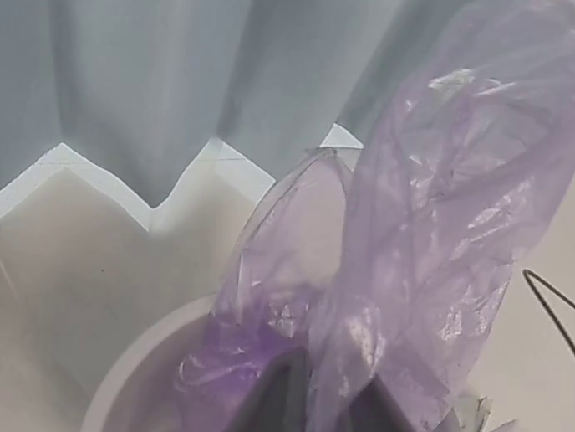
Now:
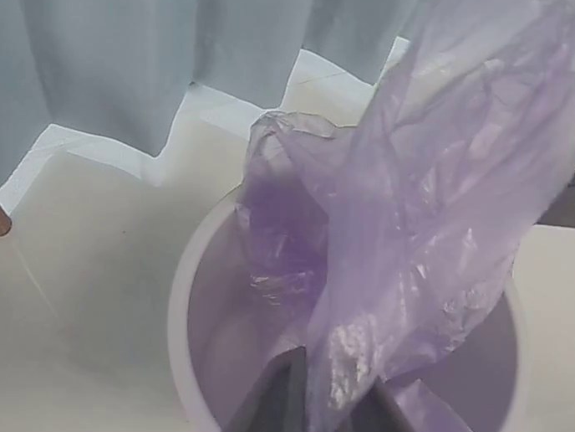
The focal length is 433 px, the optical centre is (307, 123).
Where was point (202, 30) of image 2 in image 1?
[233, 89]
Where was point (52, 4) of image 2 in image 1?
[78, 34]
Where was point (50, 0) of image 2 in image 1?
[77, 29]
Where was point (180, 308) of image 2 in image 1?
[102, 421]
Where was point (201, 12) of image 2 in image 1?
[236, 72]
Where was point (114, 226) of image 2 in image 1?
[96, 264]
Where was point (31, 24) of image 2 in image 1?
[57, 46]
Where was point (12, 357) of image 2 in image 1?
out of view
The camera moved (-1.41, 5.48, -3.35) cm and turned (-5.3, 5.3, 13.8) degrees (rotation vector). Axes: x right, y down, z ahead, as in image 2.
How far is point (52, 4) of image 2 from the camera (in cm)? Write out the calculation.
Same point in image 1: (78, 34)
Lens distortion: too large to triangulate
Estimated depth: about 36.1 cm
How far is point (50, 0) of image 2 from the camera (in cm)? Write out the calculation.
Same point in image 1: (77, 29)
Lens distortion: too large to triangulate
Estimated depth: about 35.9 cm
